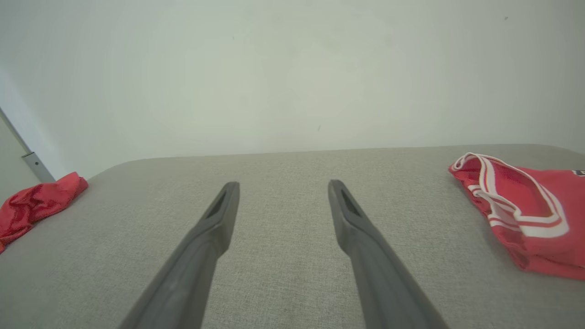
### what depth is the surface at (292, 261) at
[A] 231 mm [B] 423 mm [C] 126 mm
A

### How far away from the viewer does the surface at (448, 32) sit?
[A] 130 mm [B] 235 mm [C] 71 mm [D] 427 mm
D

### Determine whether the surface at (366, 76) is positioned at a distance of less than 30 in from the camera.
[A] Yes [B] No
A

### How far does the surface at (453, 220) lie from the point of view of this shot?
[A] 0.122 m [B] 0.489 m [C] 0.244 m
C

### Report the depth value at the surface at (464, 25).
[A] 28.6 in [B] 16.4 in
B

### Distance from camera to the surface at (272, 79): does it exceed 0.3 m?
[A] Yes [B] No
A

